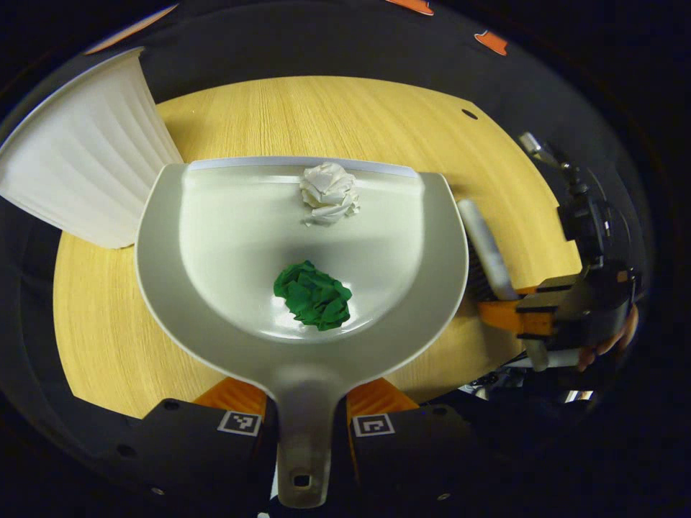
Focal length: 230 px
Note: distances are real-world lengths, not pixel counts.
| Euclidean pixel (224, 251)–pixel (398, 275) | 0.130 meters |
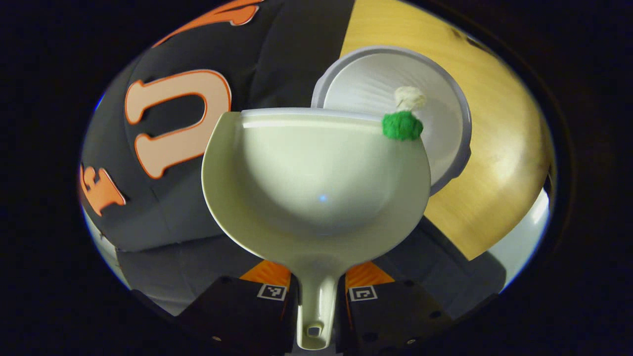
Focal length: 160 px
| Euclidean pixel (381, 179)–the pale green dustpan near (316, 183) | 0.066 meters |
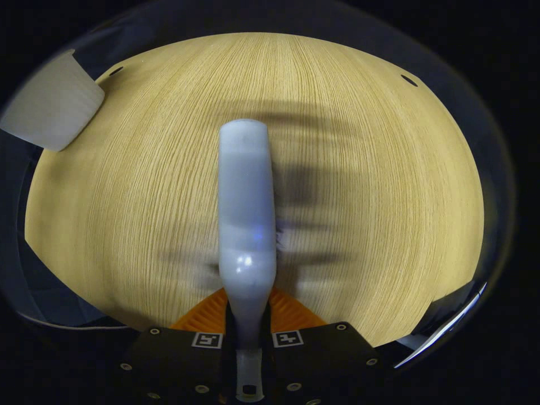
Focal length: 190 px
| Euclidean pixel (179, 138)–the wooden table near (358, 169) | 0.212 meters |
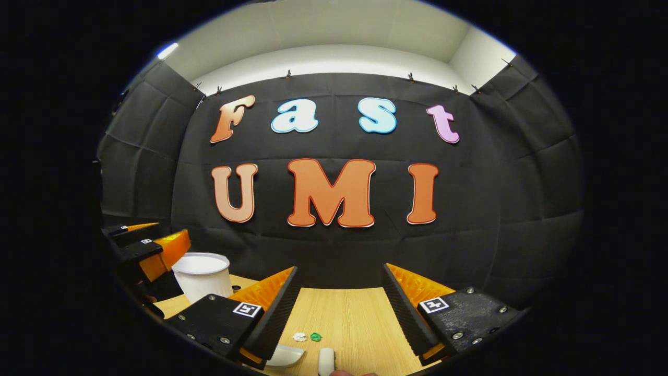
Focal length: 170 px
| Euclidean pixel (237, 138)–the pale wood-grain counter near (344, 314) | 0.930 meters |
